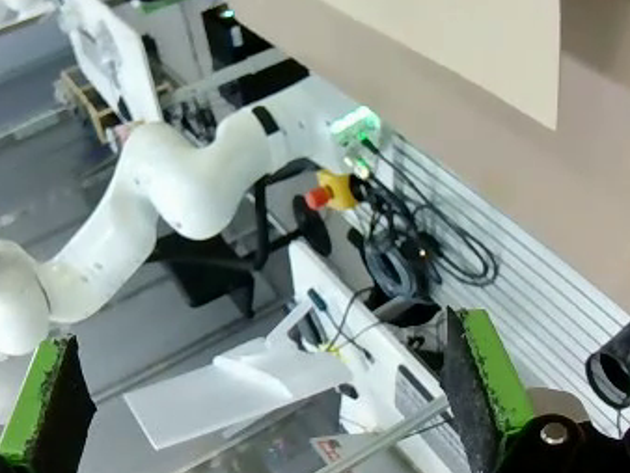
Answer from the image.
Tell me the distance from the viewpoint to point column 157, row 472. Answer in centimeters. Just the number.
353.4

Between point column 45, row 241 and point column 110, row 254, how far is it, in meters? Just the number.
4.068

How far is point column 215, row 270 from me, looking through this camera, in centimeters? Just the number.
305.9

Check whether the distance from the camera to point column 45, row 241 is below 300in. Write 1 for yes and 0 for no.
1

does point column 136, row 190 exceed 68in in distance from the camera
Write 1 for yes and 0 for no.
0

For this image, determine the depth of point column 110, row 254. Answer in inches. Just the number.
40.3

